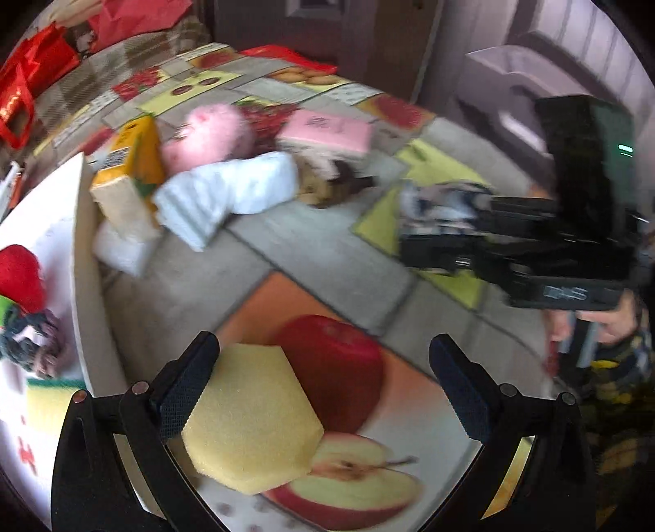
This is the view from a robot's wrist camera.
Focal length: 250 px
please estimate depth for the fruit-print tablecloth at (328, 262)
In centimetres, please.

16

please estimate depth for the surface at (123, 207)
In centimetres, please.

10

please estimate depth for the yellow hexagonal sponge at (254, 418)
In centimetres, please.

9

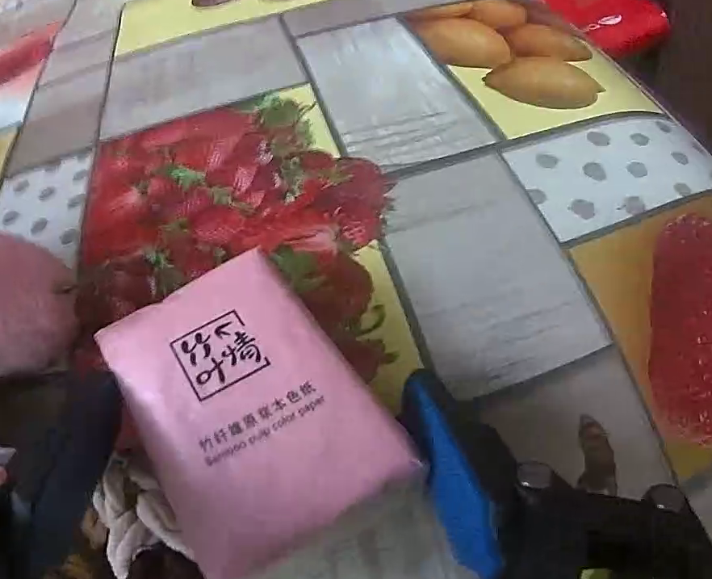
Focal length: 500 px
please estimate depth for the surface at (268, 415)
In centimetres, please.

10

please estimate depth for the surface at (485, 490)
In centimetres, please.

8

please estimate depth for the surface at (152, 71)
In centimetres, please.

24

